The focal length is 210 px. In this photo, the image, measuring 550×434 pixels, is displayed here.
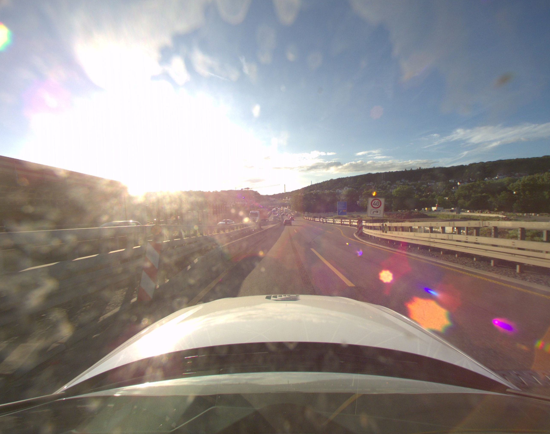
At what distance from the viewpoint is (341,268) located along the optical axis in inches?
249

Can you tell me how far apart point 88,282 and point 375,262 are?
7.62m

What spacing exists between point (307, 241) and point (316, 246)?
2773mm

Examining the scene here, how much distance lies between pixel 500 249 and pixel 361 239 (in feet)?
30.4

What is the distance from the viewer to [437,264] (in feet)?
22.1

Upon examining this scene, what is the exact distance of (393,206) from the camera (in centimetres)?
1612

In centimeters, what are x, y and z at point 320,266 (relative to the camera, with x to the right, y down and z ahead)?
(151, 159, 668)

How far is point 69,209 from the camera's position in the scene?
72.2ft

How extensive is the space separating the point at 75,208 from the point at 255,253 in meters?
24.3

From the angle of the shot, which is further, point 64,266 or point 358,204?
point 358,204

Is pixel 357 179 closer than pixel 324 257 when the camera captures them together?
No

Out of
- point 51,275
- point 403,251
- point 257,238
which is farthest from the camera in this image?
point 257,238

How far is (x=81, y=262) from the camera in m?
3.35

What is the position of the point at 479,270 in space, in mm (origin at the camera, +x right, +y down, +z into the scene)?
(5664, 1471, 5579)

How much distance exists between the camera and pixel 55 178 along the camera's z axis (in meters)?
18.5

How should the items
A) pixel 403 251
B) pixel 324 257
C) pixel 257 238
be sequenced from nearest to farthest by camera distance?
1. pixel 324 257
2. pixel 403 251
3. pixel 257 238

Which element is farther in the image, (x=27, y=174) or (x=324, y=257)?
(x=27, y=174)

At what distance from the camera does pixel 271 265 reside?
22.9 ft

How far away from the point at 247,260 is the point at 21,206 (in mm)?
22793

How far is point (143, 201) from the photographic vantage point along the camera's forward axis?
3180cm

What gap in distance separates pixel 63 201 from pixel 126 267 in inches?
997

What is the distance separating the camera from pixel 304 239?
15.1 meters

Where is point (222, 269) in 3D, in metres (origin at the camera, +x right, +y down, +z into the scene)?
(-1.62, 1.61, 6.53)
